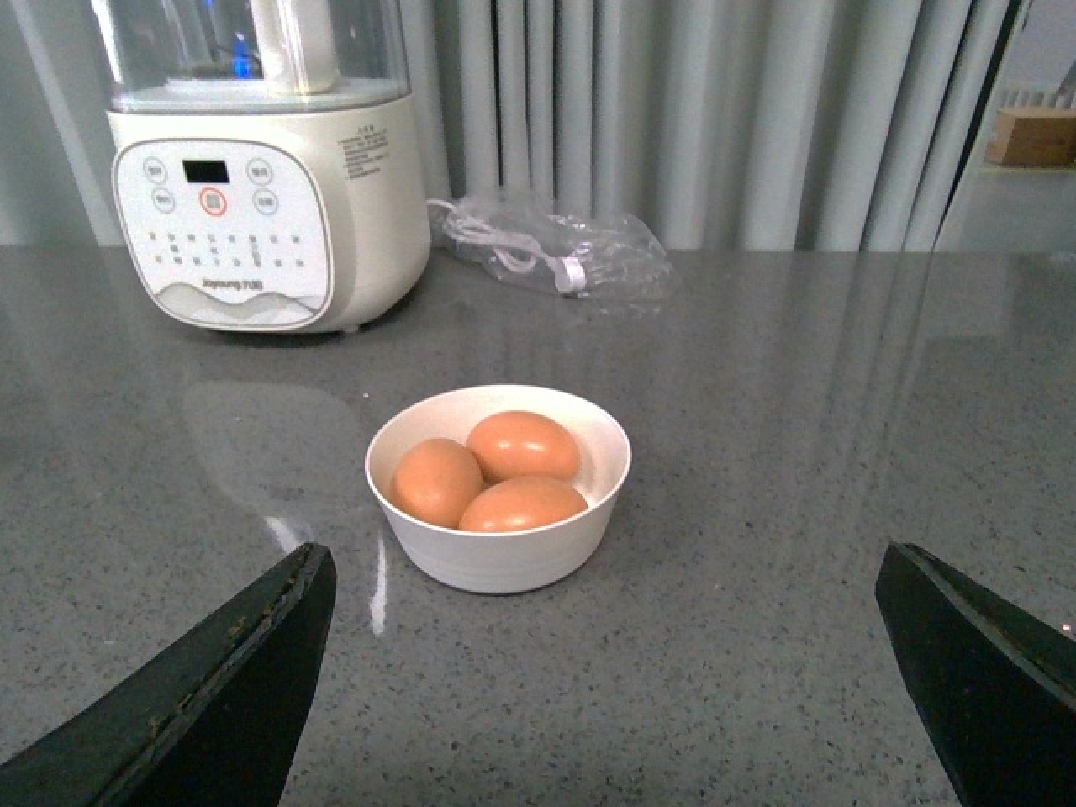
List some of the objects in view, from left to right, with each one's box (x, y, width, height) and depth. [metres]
- gray curtain: [0, 0, 1015, 251], 0.677 m
- white kitchen appliance: [92, 0, 338, 333], 0.434 m
- white bowl: [365, 385, 265, 208], 0.271 m
- brown egg: [388, 439, 95, 89], 0.297 m
- clear plastic bag: [427, 188, 249, 113], 0.648 m
- white power cable: [427, 198, 160, 96], 0.642 m
- brown egg: [459, 476, 128, 57], 0.279 m
- brown egg: [466, 410, 114, 73], 0.326 m

